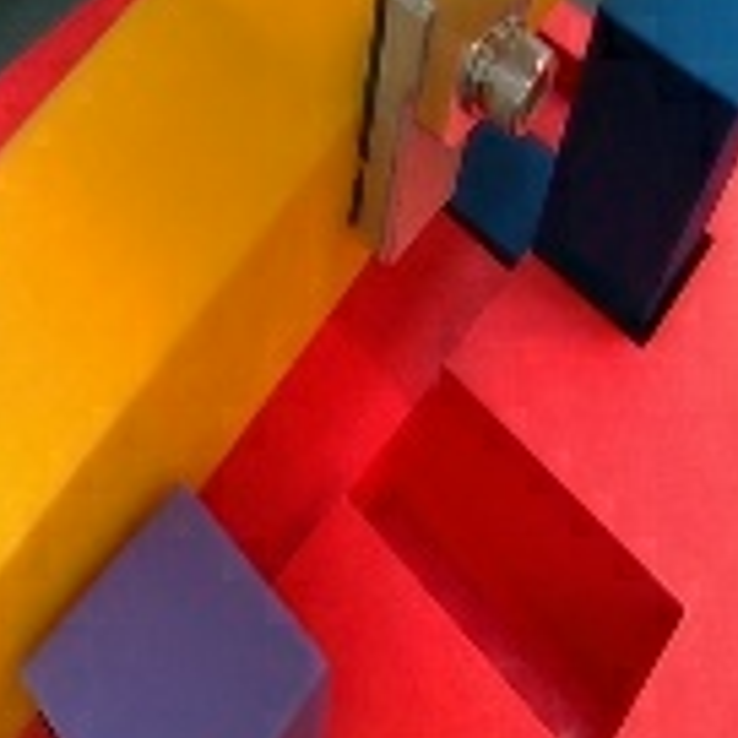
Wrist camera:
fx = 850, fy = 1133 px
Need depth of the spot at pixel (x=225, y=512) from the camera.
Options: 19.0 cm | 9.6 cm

19.0 cm

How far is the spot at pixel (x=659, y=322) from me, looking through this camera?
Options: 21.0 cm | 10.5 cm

21.0 cm

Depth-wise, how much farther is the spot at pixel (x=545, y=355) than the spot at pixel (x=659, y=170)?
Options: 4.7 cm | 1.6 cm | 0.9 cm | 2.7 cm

2.7 cm

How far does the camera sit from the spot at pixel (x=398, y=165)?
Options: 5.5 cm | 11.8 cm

11.8 cm

